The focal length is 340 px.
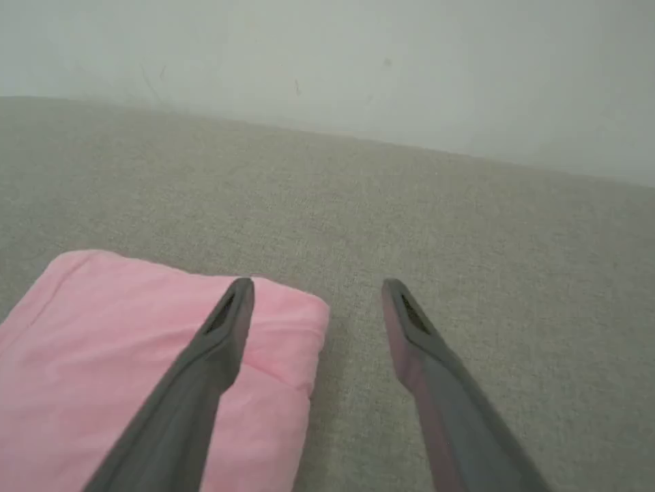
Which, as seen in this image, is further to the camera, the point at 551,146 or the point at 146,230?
the point at 551,146

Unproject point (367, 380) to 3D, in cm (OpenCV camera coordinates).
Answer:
(2.2, 7.6, 19.0)

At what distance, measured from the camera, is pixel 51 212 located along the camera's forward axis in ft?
0.884

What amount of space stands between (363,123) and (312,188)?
246mm

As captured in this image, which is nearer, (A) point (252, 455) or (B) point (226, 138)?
(A) point (252, 455)

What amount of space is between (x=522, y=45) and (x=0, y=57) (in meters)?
0.872

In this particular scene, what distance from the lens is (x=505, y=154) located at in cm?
48.0

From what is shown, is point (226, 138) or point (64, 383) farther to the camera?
point (226, 138)

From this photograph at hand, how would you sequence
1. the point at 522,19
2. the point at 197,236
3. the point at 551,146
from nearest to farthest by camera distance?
the point at 197,236
the point at 522,19
the point at 551,146

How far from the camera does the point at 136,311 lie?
0.182 m

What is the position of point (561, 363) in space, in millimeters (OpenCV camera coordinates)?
(139, 70, 200)

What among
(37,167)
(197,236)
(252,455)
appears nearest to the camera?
(252,455)

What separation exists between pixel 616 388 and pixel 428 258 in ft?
0.430

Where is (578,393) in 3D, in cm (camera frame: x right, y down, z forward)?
(14.2, 8.4, 18.9)

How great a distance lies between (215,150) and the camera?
1.135 feet

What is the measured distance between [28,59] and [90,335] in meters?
0.697

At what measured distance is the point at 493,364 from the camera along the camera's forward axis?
198mm

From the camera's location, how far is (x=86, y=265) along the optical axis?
201 millimetres

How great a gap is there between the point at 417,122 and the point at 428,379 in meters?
0.467

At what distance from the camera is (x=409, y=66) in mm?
431

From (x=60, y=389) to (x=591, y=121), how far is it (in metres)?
0.579

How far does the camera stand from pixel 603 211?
1.000 feet

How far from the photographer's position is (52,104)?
0.430 m
